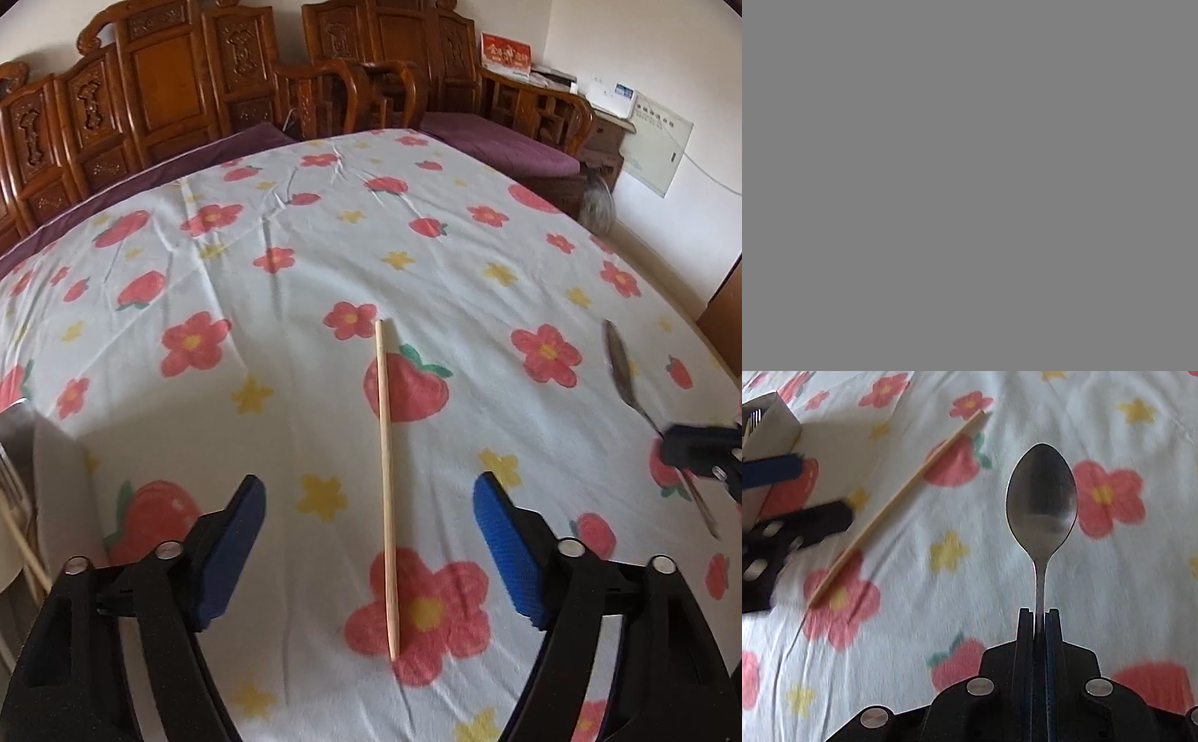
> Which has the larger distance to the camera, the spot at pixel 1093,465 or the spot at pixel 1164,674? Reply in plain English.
Probably the spot at pixel 1093,465.
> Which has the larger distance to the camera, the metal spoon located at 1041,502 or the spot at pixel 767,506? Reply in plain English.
Probably the spot at pixel 767,506.
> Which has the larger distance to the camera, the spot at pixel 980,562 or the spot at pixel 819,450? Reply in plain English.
Probably the spot at pixel 819,450.
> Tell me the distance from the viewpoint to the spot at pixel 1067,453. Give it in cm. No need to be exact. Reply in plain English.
Estimated at 21cm.
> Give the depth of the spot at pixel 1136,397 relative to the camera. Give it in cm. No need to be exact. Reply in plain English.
It's about 22cm away.
